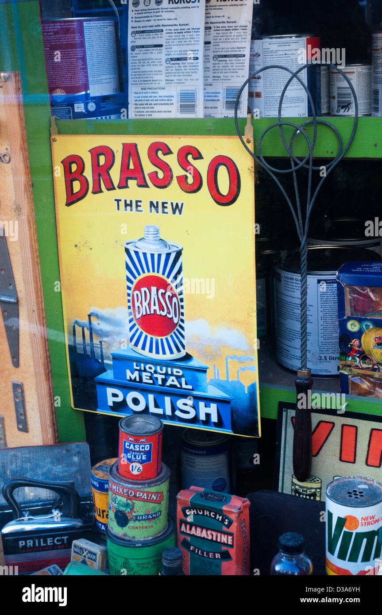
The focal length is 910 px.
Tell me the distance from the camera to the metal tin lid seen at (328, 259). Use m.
1.27 meters.
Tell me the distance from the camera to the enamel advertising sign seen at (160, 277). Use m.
1.25 meters.
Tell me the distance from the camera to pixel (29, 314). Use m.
1.30 meters.
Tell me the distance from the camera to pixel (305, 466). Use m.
1.23 meters.
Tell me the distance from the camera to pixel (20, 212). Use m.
1.27 meters.
